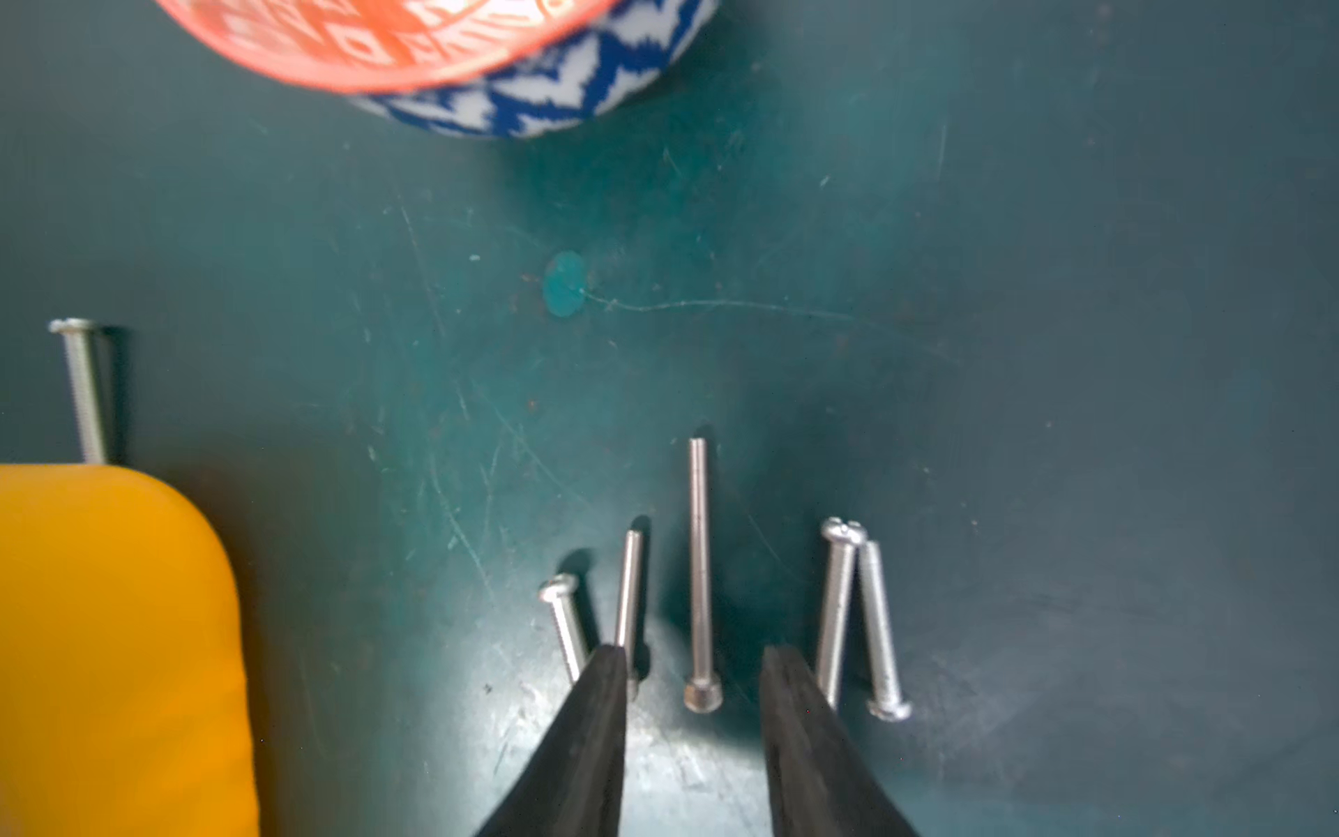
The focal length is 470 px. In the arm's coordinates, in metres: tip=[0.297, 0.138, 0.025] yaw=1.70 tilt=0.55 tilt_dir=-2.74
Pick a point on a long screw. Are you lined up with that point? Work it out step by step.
Long screw: at (696, 574)
Where the gripper would land: (692, 649)
Offset right in the image: about 0.000 m
Offset up in the image: about 0.016 m
Image right, in the arm's axes = (cos(yaw), sin(yaw)) = (cos(1.70), sin(1.70)) = (-0.129, 0.992)
Image up, in the arm's axes = (-sin(yaw), cos(yaw)) = (-0.992, -0.129)
Move = offset right * image right + offset up * image up = 0.000 * (-0.129, 0.992) + 0.016 * (-0.992, -0.129) = (-0.016, -0.002) m
New position = tip + move = (0.297, 0.138) + (-0.016, -0.002) = (0.281, 0.136) m
Distance to move = sqrt((-0.016)^2 + (-0.002)^2) = 0.016 m
Lined up (within 0.02 m)? 0.016 < 0.02, so yes
